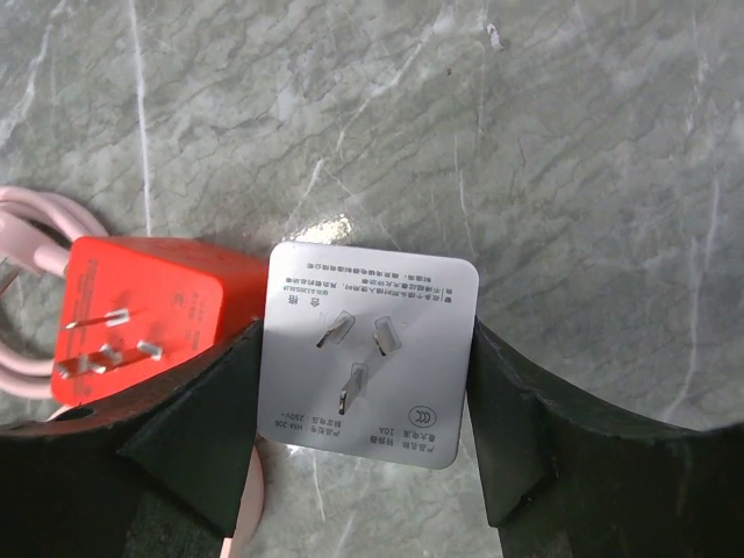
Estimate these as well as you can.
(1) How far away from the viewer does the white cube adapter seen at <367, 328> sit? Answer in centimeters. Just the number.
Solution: 12.9
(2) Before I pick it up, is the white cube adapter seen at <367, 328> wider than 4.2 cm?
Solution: yep
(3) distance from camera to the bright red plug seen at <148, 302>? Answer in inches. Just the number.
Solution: 5.7
